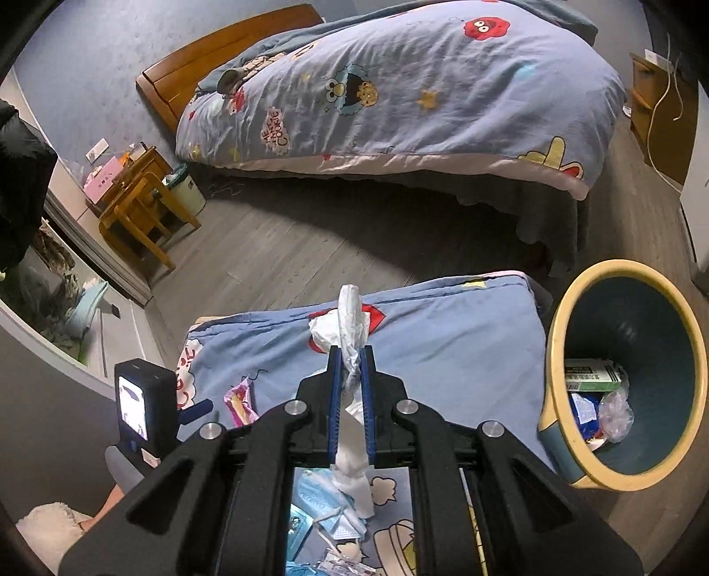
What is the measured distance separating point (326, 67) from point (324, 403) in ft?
2.16

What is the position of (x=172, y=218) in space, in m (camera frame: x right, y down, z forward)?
(-1.125, -0.451, 1.406)

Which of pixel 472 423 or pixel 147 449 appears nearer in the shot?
pixel 147 449

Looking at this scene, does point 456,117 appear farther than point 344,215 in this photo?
No

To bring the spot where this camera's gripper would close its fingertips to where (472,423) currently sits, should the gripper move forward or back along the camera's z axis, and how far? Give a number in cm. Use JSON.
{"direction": "forward", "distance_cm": 8.4}

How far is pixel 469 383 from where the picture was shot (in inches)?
9.30

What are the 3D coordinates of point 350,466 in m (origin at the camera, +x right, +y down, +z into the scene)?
(0.000, 0.100, 0.131)

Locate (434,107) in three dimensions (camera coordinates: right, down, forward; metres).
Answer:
(0.133, -0.290, 0.346)

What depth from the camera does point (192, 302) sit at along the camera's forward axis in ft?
2.86

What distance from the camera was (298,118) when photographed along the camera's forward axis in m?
0.60

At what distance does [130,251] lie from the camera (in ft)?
3.52

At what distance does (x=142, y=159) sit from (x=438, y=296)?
169.0 centimetres

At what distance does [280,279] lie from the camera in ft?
2.51

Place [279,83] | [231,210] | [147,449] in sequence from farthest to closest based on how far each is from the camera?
[231,210] → [279,83] → [147,449]

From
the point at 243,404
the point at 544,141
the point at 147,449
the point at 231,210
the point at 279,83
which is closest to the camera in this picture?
the point at 147,449

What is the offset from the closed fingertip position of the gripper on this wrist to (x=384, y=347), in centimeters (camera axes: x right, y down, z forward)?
(3.5, 2.5, 16.1)

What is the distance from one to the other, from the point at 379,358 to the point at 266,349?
0.488 feet

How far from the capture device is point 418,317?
293 mm

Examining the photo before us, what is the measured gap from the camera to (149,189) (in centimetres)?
116.2

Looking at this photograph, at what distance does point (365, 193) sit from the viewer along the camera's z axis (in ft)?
2.83

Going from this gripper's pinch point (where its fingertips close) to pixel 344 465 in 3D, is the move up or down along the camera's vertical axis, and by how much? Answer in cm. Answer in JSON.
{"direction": "down", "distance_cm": 6.3}

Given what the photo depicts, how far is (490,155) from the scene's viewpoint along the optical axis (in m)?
0.28

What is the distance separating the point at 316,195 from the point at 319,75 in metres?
0.50

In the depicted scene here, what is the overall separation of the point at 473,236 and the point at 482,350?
1.505 ft

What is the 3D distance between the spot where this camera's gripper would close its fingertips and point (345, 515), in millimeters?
176

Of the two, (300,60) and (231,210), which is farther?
(231,210)

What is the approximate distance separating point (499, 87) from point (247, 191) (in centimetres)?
123.1
